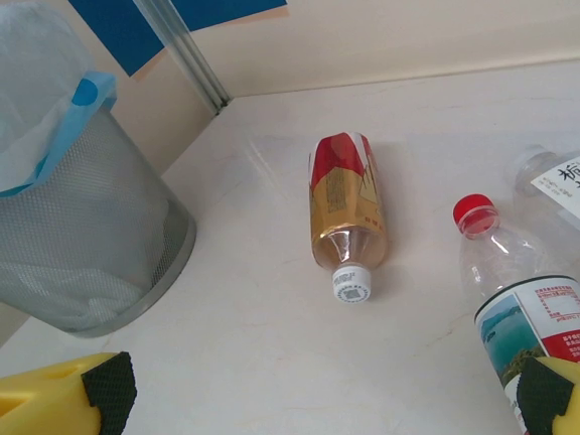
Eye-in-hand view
[INFO] the brown bottle grip opening: 61 mm
[INFO] dist the red cap located at (475,200) to the brown bottle located at (347,226): 102 mm
